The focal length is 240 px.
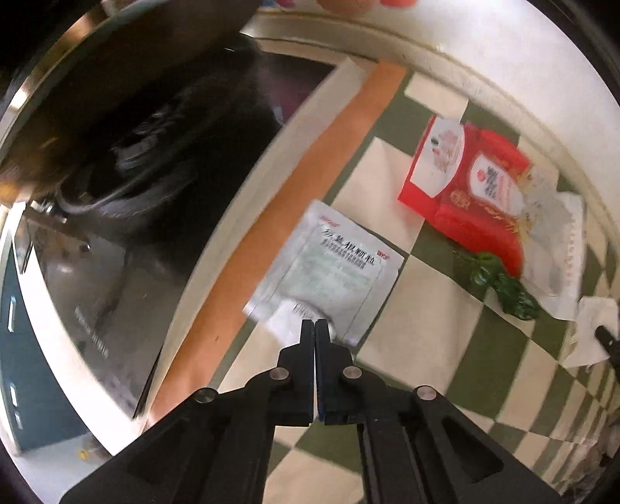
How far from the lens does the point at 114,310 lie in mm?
164

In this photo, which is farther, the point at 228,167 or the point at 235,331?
the point at 228,167

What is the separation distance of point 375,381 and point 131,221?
0.789 feet

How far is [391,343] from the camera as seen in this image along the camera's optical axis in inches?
5.82

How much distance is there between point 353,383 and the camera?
2.92 inches

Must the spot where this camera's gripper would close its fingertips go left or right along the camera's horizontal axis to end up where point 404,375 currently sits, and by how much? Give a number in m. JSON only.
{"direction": "right", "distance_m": 0.062}

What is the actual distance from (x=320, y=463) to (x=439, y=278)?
0.165 meters

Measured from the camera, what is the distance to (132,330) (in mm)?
160

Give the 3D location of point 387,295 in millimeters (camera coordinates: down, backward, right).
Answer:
(20, -153, 49)

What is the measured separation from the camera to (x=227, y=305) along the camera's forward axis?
0.157 meters

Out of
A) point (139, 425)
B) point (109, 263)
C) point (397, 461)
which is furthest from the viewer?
point (109, 263)

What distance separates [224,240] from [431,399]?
160mm

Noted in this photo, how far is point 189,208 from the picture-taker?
17.7 centimetres

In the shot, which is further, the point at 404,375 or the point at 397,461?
the point at 404,375

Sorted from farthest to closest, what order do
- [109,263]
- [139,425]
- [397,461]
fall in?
[109,263], [139,425], [397,461]

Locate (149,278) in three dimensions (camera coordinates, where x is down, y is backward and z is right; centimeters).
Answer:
(1.1, -16.9, -14.0)

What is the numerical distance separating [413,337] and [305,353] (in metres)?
0.088

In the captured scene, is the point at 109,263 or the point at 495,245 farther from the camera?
the point at 109,263

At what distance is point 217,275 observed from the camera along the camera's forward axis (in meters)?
0.162

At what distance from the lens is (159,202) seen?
181mm

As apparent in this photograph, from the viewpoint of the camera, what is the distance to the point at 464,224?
147 millimetres

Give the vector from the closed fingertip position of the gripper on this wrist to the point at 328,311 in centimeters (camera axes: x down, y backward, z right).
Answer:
(-0.5, -2.2, 0.9)

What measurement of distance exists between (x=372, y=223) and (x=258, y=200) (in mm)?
86

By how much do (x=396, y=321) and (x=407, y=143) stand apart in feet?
0.473

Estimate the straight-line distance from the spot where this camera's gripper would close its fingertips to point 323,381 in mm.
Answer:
51

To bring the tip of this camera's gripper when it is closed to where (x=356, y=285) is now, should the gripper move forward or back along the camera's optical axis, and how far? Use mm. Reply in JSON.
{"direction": "forward", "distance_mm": 24}

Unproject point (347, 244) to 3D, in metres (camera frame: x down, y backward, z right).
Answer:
(-0.014, -0.158, 0.022)
